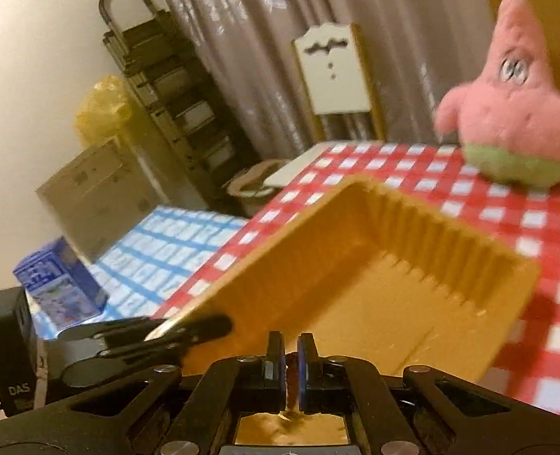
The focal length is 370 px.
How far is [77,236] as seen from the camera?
146.4cm

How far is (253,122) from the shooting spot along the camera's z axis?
7.204 feet

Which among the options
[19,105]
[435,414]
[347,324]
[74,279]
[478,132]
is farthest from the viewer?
[19,105]

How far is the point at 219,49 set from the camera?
195.1 cm

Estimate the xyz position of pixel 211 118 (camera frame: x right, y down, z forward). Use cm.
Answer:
(-42.6, -68.4, 226.3)

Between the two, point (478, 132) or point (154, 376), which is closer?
point (154, 376)

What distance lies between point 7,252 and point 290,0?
1.887 m

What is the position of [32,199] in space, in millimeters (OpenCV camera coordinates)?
(-1328, -171, 1705)

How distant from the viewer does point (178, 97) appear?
2.111m

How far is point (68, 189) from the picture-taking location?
1418 millimetres

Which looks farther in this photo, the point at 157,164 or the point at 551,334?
the point at 157,164

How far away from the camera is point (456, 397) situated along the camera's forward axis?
0.073 metres

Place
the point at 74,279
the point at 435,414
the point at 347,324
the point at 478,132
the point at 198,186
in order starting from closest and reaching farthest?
1. the point at 435,414
2. the point at 347,324
3. the point at 478,132
4. the point at 74,279
5. the point at 198,186

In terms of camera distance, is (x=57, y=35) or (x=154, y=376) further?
(x=57, y=35)

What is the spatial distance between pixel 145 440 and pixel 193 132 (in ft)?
7.436

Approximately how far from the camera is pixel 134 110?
74.67 inches

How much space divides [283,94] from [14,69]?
1.497 meters

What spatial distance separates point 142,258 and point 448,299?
1212 millimetres

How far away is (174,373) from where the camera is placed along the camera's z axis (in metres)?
0.083

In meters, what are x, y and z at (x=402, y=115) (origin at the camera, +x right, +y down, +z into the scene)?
(0.516, -0.481, 1.498)

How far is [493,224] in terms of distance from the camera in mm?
384

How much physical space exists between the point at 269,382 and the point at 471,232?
0.903ft

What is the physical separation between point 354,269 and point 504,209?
207mm
